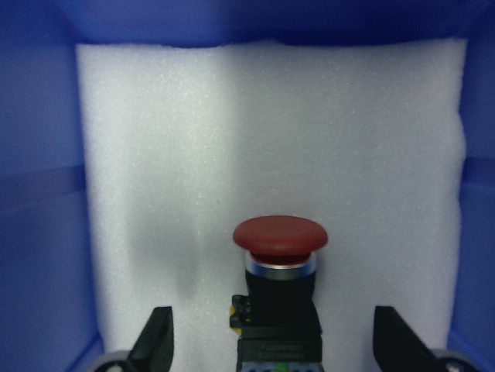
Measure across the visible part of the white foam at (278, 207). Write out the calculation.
Physical size: about 17.0 cm
Endpoints: (91, 211), (457, 204)
Size in pixels = sqrt((457 - 91)^2 + (211 - 204)^2) = 366 px
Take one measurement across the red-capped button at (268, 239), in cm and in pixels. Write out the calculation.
Physical size: about 3.7 cm
Endpoints: (233, 239), (327, 239)
Size in pixels = 327 - 233 = 94 px
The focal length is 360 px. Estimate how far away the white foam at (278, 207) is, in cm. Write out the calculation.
Depth = focal length * physical size / size in pixels = 360 * 17.0 / 366 = 16.7 cm
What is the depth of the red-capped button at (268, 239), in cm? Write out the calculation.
Depth = focal length * physical size / size in pixels = 360 * 3.7 / 94 = 14.2 cm
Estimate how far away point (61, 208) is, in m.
0.148
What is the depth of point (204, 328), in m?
0.175
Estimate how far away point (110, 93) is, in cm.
16.1
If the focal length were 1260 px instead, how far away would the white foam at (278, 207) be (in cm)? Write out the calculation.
Depth = focal length * physical size / size in pixels = 1260 * 17.0 / 366 = 58.5 cm
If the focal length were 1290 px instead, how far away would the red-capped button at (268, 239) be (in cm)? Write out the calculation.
Depth = focal length * physical size / size in pixels = 1290 * 3.7 / 94 = 50.8 cm
